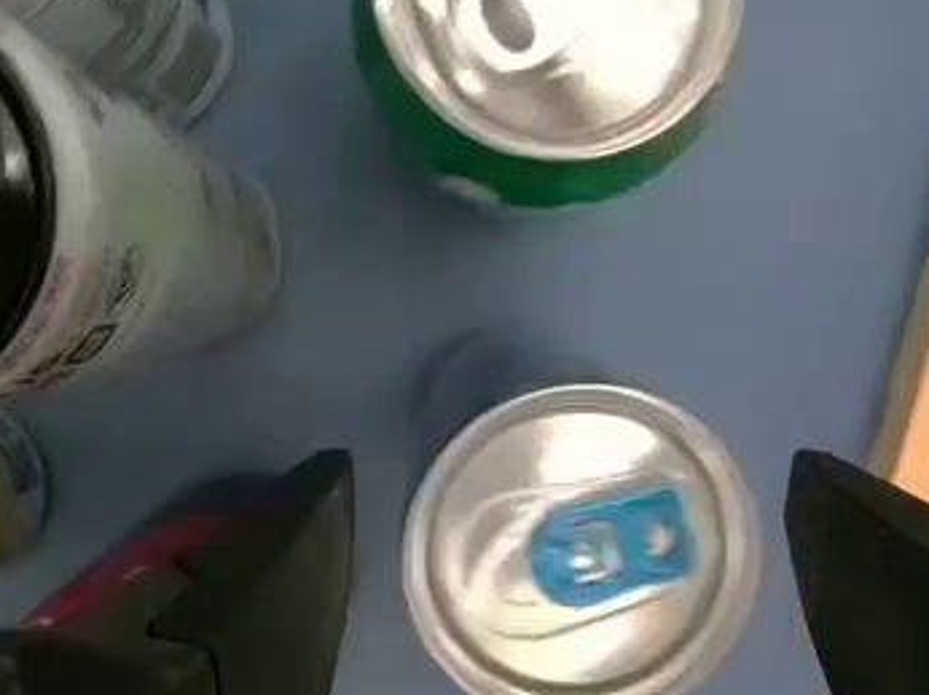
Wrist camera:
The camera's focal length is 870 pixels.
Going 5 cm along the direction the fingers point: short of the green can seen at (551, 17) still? No
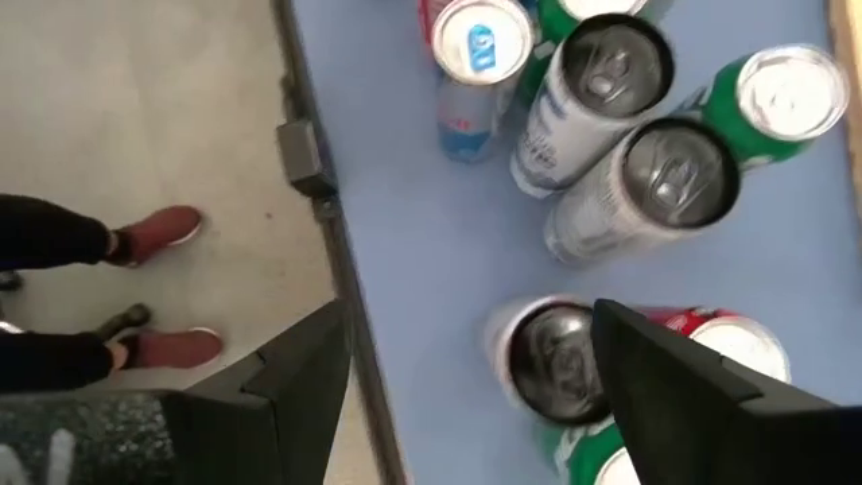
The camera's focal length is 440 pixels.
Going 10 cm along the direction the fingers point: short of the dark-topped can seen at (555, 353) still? No
